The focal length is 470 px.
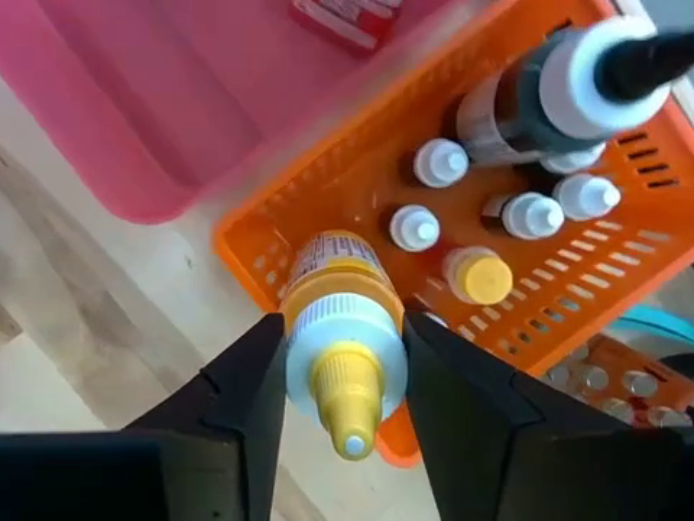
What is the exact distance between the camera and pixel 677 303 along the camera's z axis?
237mm

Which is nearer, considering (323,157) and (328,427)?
(328,427)

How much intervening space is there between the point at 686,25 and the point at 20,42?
0.911 feet

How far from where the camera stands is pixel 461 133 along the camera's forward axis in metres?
0.186

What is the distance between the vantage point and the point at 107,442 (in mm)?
33

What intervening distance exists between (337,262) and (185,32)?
5.66 inches

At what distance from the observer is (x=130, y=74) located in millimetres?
201

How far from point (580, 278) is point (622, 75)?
99 mm

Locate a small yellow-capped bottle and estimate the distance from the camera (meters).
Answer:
(344, 340), 0.097 meters

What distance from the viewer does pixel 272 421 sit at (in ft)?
0.277

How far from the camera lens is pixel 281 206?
0.637 feet

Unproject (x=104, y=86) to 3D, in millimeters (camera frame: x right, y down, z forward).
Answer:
(-108, -78, 200)

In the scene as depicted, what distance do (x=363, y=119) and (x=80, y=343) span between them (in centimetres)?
16.7

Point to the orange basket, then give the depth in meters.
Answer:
(658, 217), 0.191 meters

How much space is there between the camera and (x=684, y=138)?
16.8cm

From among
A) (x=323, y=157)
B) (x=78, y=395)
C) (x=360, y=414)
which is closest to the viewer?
(x=360, y=414)

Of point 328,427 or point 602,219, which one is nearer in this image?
point 328,427

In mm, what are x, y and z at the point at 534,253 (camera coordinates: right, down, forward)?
(84, -3, 219)

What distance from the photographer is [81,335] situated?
0.212 meters
